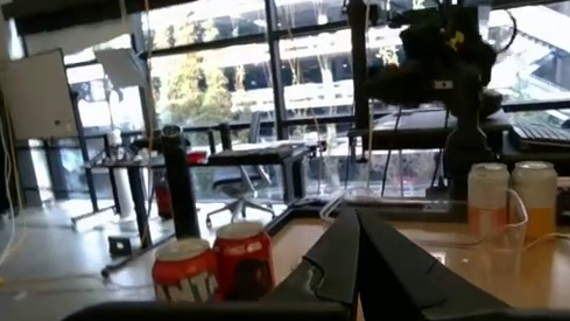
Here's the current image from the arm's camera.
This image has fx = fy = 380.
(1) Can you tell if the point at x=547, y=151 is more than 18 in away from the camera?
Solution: yes
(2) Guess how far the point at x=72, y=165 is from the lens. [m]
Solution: 3.807 m
